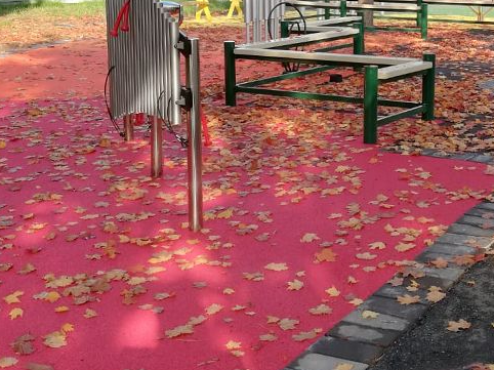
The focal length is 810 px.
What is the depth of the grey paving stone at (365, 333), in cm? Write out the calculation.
Opposite edges: (332, 330), (394, 339)
Actual span ≈ 29.5 cm
Span in pixels = √((394 - 332)² + (339 - 330)²) = 63 px
Distance from the camera = focal length · actual span / span in pixels = 810 · 29.5 / 63 = 379.3 cm
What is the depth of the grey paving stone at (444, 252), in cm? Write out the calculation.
Opposite edges: (421, 253), (478, 253)
Actual span ≈ 34.6 cm
Span in pixels = 478 - 421 = 57 px
Distance from the camera = focal length · actual span / span in pixels = 810 · 34.6 / 57 = 491.7 cm
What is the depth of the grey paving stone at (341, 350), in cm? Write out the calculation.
Opposite edges: (316, 343), (378, 355)
Actual span ≈ 28.7 cm
Span in pixels = √((378 - 316)² + (355 - 343)²) = 63 px
Distance from the camera = focal length · actual span / span in pixels = 810 · 28.7 / 63 = 369.0 cm
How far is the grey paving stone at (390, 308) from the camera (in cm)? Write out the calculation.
Opposite edges: (364, 302), (422, 313)
Actual span ≈ 29.7 cm
Span in pixels = √((422 - 364)² + (313 - 302)²) = 59 px
Distance from the camera = focal length · actual span / span in pixels = 810 · 29.7 / 59 = 407.7 cm
